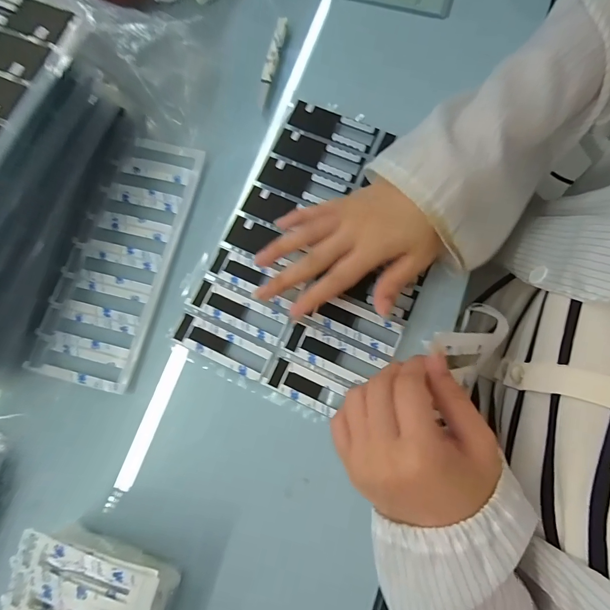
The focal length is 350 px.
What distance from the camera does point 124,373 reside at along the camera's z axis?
31.4 centimetres

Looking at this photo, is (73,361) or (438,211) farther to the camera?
(73,361)

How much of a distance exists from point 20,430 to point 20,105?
0.827 feet

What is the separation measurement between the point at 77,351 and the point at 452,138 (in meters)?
0.351

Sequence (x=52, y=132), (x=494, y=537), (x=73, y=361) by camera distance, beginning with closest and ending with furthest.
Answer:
(x=494, y=537)
(x=52, y=132)
(x=73, y=361)

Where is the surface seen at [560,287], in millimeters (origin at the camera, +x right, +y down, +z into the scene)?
(193, -13, 253)

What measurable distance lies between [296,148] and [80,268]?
0.745ft

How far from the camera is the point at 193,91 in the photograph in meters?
0.338

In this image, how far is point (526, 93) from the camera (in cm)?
24.6

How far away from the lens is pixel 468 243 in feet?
0.881

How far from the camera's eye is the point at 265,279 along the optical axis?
1.030 feet

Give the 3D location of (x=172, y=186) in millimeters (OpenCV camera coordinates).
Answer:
(-124, -113, 339)

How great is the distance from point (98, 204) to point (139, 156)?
60 mm

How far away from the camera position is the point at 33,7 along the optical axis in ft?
0.881

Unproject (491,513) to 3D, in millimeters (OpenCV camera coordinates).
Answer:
(102, 113, 188)

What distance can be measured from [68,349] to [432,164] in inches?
13.26

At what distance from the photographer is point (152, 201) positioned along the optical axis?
33.9 centimetres

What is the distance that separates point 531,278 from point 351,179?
182 millimetres

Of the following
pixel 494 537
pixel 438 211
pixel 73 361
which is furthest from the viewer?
pixel 73 361

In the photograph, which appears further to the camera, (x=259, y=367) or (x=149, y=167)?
(x=149, y=167)

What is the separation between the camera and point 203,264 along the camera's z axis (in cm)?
32.2

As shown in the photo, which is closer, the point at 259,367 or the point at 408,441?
the point at 408,441

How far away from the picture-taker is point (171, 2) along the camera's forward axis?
37.9cm
